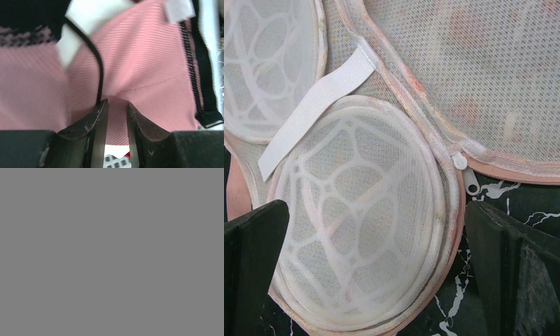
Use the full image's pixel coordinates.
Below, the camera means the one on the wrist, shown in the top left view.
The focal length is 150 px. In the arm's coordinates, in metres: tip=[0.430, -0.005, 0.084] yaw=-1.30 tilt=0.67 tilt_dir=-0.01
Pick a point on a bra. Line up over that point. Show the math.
Bra: pixel (147, 69)
Spot straight below the gripper: (116, 104)
Offset right in the image ≈ 0.028 m
Offset up in the image ≈ 0.035 m
Image right, in the arm's axes = (cos(yaw), sin(yaw)) = (cos(-1.30), sin(-1.30)) = (0.267, -0.964)
Image up, in the arm's axes = (-sin(yaw), cos(yaw)) = (0.964, 0.267)
Move = offset right × image right + offset up × image up = 0.028 × (0.267, -0.964) + 0.035 × (0.964, 0.267) = (0.041, -0.018) m
Target = tip + move = (0.430, -0.005) + (0.041, -0.018) = (0.471, -0.023) m
Distance to move = √(0.041² + (-0.018)²) = 0.045 m
Lined up before the move (within 0.02 m)? 0.045 ≥ 0.02, so no
